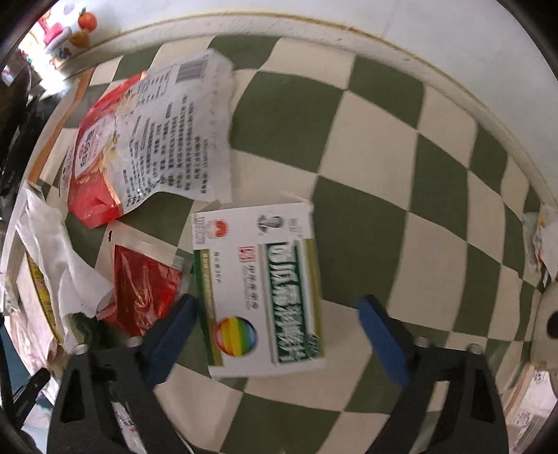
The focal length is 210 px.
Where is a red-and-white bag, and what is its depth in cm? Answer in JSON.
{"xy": [150, 139], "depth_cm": 11.5}
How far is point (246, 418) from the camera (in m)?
0.107
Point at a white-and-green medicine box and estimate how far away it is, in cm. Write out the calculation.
Pixel: (262, 290)
Edge pixels: (203, 297), (320, 285)
Size in the image = sqrt((320 - 203)**2 + (297 - 285)**2) = 118 px
True size ~ 6.1 cm
Distance = focal length * true size / size in the image = 210 * 6.1 / 118 = 10.9 cm
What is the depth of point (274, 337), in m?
0.101
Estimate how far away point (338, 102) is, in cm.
14.4
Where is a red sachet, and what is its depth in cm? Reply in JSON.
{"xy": [146, 286], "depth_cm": 12.3}
